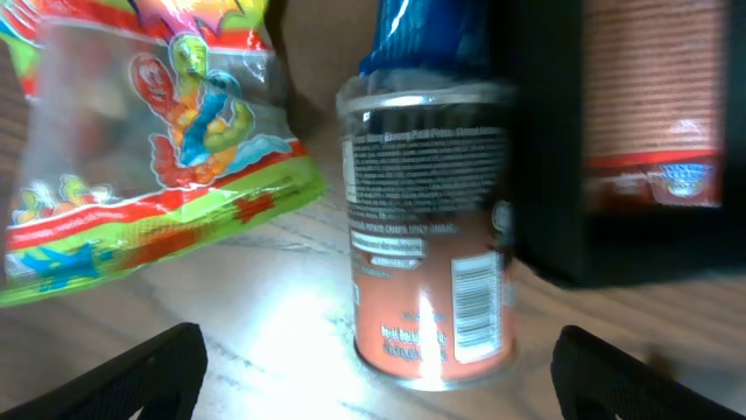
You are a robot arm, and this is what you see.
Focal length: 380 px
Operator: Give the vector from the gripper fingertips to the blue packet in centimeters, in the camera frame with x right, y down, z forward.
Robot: (2.3, -10.4, 5.5)
